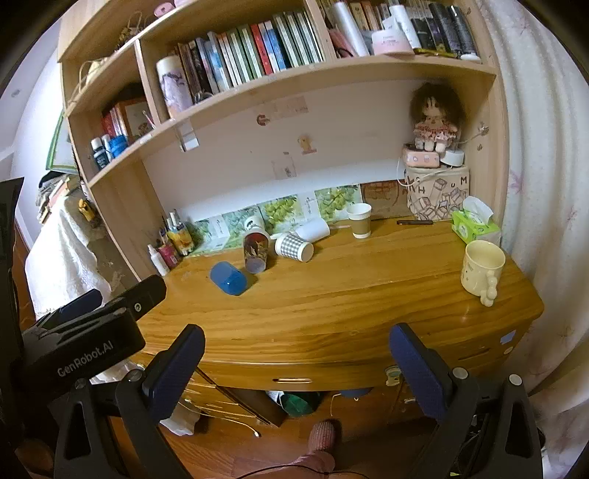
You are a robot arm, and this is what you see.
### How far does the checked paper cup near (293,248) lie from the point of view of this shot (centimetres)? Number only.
58.2

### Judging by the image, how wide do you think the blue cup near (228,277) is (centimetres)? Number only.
6.7

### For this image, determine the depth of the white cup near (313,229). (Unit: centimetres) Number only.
64.7

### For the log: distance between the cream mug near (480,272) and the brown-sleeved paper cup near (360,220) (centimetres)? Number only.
34.5

